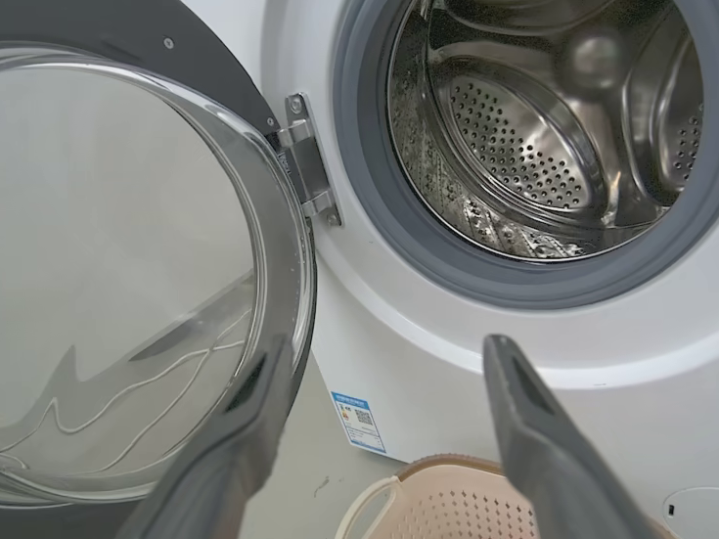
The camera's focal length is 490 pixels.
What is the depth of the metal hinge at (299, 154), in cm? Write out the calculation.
Real span ≈ 11.4 cm
Endpoints: (285, 106), (317, 214)
Apparent span = √((317 - 285)² + (214 - 106)²) = 113 px
Distance = focal length · real span / apparent span = 490 · 11.4 / 113 = 49.4 cm
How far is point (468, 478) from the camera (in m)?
0.565
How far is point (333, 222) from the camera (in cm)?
55.5
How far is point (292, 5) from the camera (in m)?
0.442
